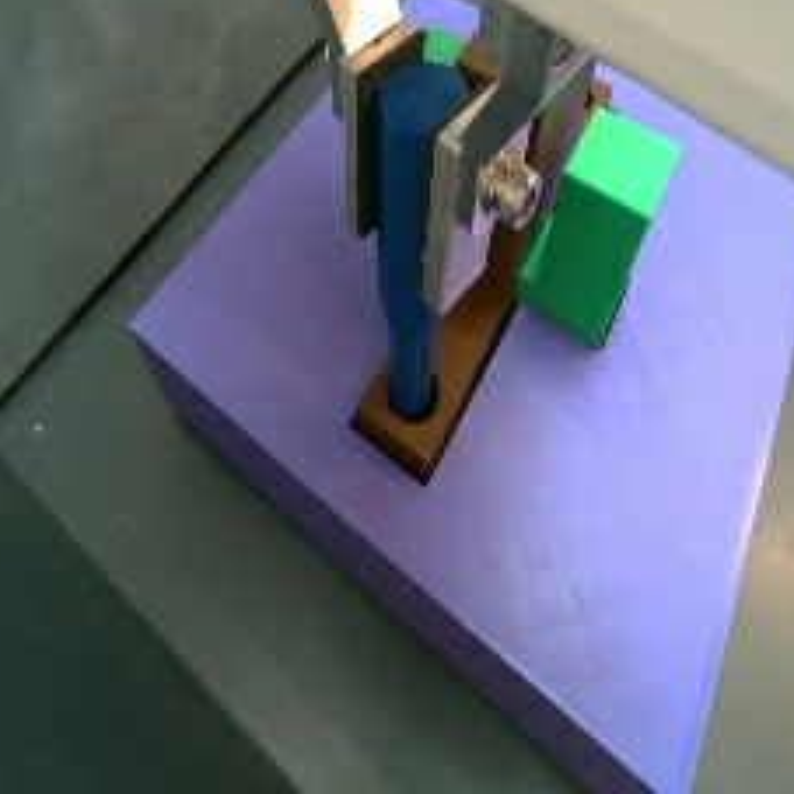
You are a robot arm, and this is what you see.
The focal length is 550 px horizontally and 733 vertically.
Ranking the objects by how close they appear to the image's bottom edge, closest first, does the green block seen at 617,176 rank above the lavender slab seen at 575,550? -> no
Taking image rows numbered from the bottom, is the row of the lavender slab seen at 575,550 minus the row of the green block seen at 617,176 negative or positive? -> negative
